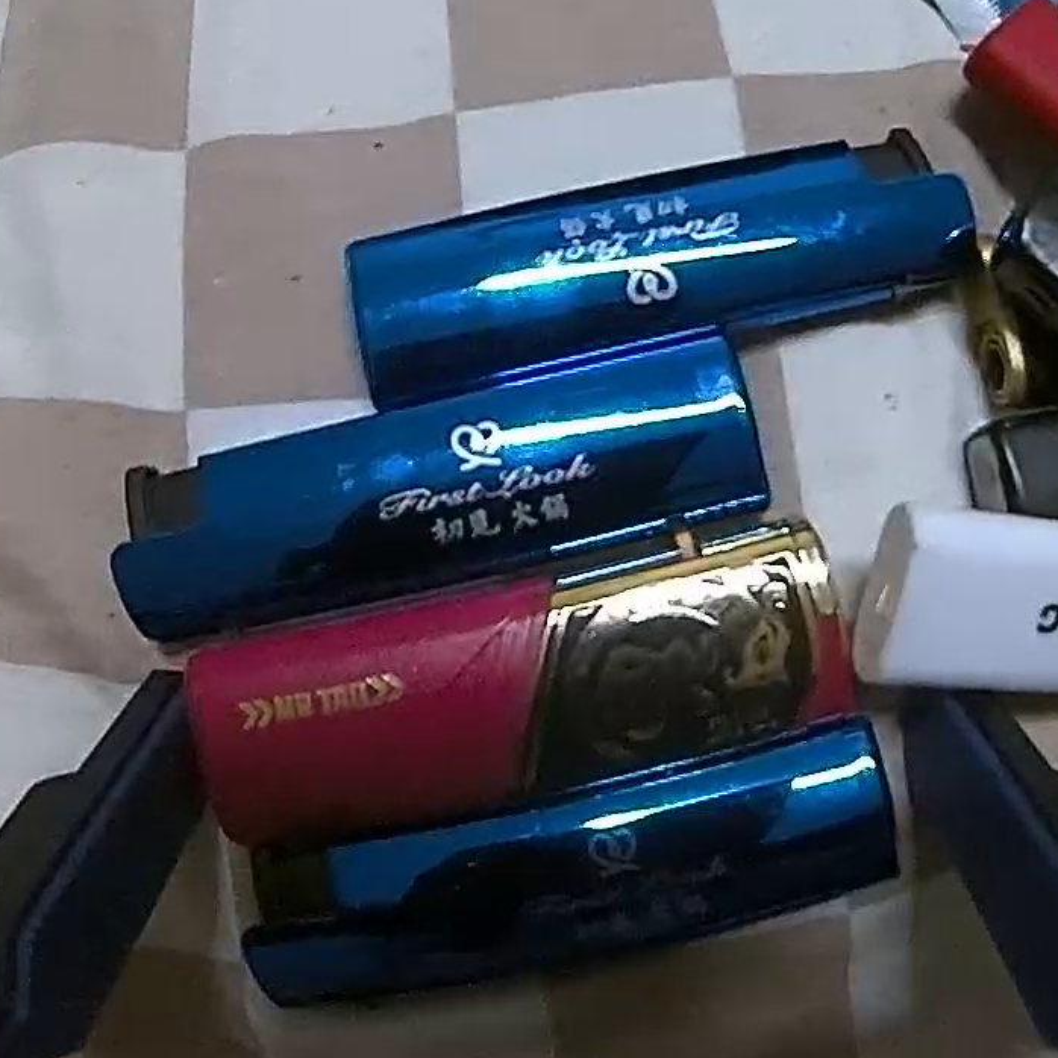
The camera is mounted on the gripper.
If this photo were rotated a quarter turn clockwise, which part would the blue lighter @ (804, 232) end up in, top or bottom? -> bottom
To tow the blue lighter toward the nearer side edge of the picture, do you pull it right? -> yes
